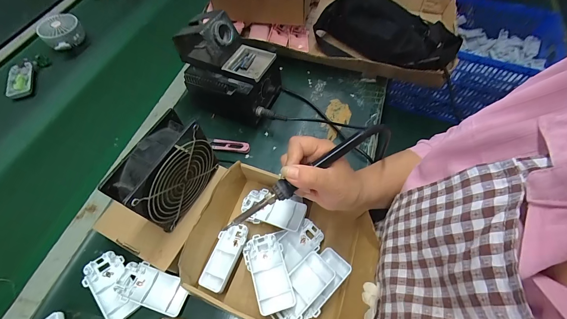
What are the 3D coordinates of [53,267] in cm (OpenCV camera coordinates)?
(-33.0, 15.4, 38.9)

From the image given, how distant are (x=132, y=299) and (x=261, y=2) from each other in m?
0.579

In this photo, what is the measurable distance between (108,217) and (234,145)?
221mm

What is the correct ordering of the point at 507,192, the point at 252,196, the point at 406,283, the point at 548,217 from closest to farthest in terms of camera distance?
the point at 548,217 → the point at 507,192 → the point at 406,283 → the point at 252,196

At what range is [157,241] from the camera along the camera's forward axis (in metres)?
0.366

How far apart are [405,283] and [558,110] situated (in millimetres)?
187

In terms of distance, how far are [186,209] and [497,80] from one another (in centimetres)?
134.7

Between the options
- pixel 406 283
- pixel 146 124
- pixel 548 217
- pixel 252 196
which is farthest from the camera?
pixel 146 124

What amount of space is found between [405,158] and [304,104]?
23.5 cm

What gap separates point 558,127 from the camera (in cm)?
20.4

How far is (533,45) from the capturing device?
1.245m

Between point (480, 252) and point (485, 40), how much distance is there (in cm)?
155.3

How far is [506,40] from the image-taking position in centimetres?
128.5

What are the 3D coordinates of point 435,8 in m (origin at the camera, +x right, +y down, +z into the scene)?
(0.373, -0.370, 0.664)

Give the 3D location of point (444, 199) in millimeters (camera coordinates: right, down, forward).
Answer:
(145, 36, 246)

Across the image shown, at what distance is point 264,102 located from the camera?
0.502m

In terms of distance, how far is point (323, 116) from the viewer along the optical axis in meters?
0.529

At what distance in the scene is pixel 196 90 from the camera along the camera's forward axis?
0.499 m

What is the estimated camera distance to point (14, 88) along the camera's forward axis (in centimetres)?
56.8

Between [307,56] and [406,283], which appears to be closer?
[406,283]

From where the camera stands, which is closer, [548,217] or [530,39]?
[548,217]

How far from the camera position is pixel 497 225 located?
0.627 feet

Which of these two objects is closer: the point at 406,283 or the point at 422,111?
the point at 406,283
